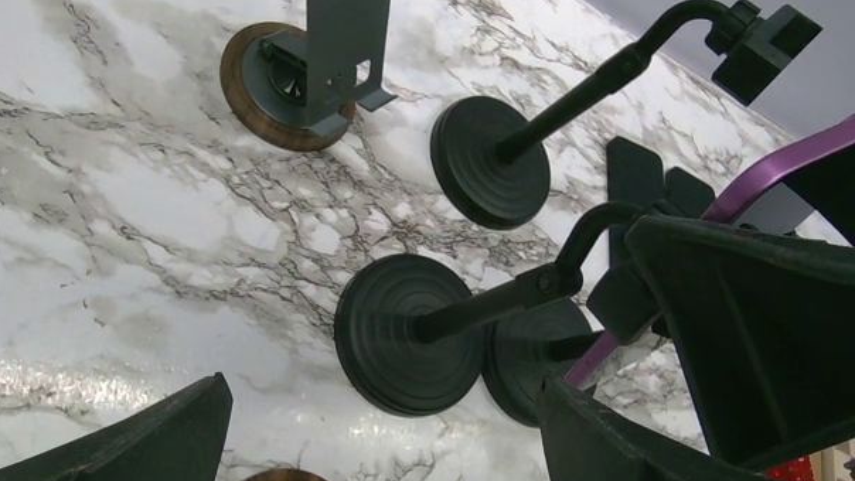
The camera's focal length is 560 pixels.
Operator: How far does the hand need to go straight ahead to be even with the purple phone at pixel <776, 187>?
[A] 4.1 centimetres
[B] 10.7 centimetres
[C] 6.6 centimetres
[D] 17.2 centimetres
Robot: [A]
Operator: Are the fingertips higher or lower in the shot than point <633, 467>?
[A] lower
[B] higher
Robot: [B]
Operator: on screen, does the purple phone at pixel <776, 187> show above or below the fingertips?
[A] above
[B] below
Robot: [A]
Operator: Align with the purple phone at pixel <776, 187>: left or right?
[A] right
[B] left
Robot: [A]
